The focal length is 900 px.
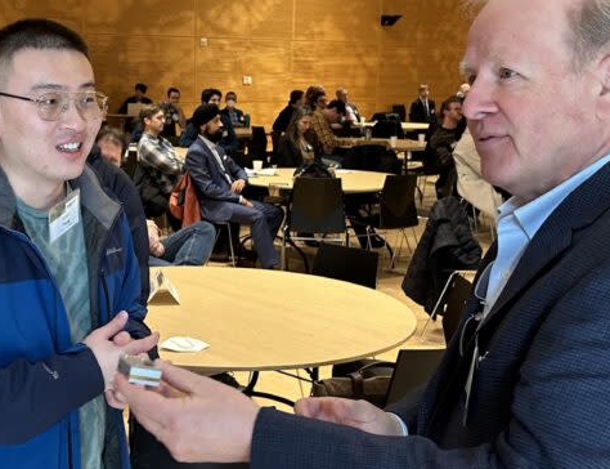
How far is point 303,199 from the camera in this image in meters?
7.30

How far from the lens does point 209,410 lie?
111cm

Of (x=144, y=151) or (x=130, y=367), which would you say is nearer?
(x=130, y=367)

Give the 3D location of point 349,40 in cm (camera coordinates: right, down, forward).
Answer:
(90, -391, 1815)

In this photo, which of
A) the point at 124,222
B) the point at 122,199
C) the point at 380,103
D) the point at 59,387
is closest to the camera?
the point at 59,387

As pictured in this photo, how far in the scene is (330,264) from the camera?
14.5 ft

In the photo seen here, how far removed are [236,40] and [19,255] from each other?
15414 mm

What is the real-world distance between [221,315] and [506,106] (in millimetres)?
2314

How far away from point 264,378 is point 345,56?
13.7m

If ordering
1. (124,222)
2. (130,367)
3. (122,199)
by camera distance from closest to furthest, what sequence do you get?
(130,367) < (124,222) < (122,199)

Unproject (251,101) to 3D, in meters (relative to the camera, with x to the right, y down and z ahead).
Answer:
(-1.01, -2.53, 17.10)

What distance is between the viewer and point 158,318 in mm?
3294

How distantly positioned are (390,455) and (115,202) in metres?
1.22

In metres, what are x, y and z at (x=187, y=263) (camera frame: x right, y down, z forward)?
(-0.73, 0.18, 5.61)

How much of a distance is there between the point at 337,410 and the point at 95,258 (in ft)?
2.34

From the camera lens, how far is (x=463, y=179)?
19.9 feet

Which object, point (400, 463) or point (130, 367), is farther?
point (130, 367)

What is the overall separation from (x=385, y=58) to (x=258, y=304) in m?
15.8

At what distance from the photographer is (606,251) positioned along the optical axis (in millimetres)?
1008

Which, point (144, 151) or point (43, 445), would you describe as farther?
point (144, 151)

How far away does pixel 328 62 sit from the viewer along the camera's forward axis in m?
17.9

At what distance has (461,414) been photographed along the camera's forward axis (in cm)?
125

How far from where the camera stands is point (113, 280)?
203 cm
